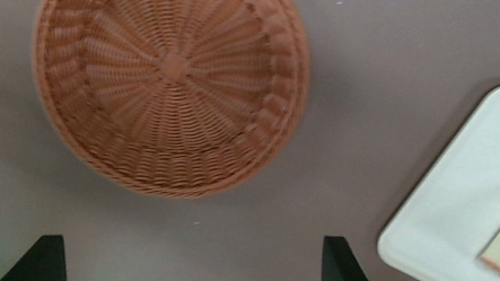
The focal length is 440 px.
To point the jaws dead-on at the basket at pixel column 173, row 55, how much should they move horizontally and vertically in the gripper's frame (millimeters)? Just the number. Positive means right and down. -50, -48
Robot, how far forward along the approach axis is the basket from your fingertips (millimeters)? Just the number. 343
